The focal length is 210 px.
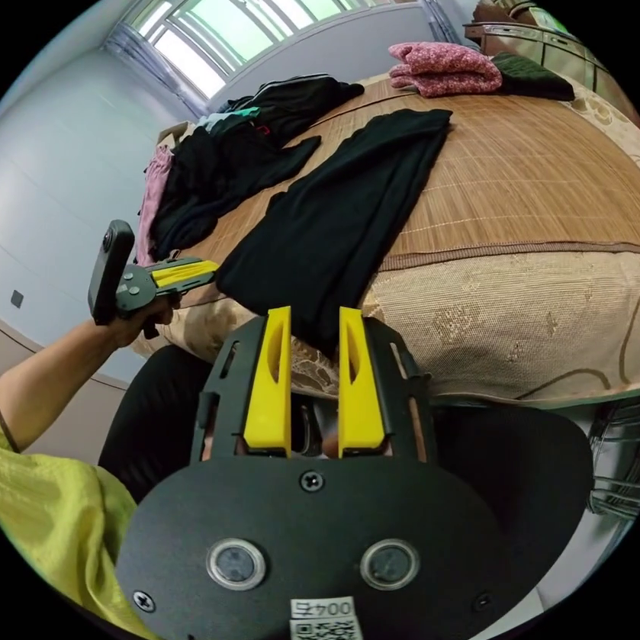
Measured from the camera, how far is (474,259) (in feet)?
0.534

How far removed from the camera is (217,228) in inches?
21.55

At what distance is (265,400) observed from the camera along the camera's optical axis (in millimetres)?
70

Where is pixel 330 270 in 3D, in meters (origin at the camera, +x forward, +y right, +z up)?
(0.223, 0.011, 0.053)

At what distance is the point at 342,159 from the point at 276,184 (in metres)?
0.240

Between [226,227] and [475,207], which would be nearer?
[475,207]

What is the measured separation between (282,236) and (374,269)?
0.481ft

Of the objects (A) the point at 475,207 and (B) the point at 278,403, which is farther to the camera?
(A) the point at 475,207

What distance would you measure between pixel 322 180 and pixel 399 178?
0.127 metres

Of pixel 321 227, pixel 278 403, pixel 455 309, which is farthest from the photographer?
pixel 321 227

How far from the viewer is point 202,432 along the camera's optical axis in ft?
0.199

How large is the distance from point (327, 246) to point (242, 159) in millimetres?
587

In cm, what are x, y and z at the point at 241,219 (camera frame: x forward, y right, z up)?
(48.3, -19.8, 25.4)

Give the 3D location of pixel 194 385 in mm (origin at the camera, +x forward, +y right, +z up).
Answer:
(424, -288, -150)

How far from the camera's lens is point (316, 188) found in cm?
31.3

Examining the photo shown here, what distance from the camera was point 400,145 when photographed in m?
0.270

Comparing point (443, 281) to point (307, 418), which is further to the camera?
point (307, 418)

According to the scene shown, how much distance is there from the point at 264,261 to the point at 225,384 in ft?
0.752

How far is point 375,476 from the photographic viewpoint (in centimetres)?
4.5

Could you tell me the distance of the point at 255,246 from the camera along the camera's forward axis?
299mm

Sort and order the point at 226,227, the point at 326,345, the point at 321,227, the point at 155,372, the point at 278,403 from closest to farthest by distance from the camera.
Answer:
1. the point at 278,403
2. the point at 326,345
3. the point at 321,227
4. the point at 155,372
5. the point at 226,227

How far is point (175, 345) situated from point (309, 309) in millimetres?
449

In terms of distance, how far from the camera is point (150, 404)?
0.336 meters
